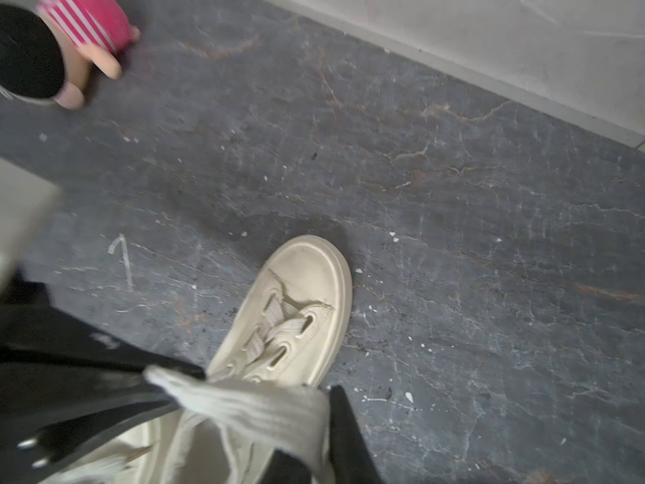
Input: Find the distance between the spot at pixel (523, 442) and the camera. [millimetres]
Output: 243
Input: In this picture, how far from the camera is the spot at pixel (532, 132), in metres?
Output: 0.315
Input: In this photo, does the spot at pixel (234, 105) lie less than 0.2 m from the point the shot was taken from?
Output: nope
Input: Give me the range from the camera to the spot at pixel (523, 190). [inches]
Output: 11.7
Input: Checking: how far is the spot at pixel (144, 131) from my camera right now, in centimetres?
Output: 36.4
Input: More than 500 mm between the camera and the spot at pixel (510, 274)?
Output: nope
